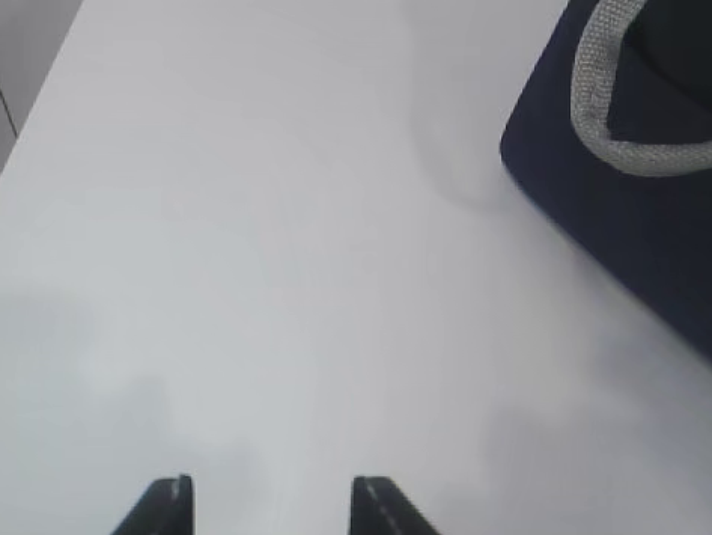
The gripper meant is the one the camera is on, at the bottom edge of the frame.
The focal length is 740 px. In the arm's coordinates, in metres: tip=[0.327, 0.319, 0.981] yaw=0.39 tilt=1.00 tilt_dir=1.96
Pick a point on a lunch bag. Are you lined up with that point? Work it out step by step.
Lunch bag: at (664, 196)
Spot straight below the gripper: below the picture
Error right in the picture ~ 0.177 m
Error up in the picture ~ 0.203 m
Picture right, in the arm's axes = (cos(yaw), sin(yaw)) = (cos(0.39), sin(0.39)) = (0.925, 0.380)
Picture up, in the arm's axes = (-sin(yaw), cos(yaw)) = (-0.380, 0.925)
Move = error right * picture right + error up * picture up = 0.177 * (0.925, 0.380) + 0.203 * (-0.380, 0.925) = (0.087, 0.255) m
New position = tip + move = (0.327, 0.319) + (0.087, 0.255) = (0.414, 0.574) m
Distance to move = sqrt(0.087**2 + 0.255**2) = 0.269 m
Lined up (within 0.02 m)? 0.269 >= 0.02, so no
